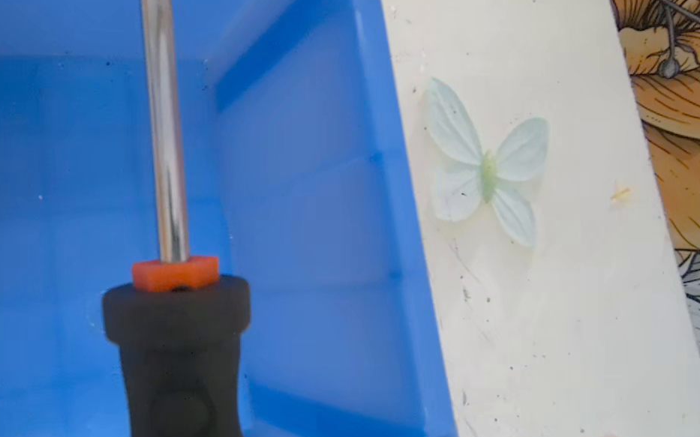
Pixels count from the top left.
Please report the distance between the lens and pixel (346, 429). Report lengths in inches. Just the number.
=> 7.0
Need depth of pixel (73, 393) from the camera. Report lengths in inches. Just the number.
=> 7.4
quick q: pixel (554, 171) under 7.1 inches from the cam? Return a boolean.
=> False
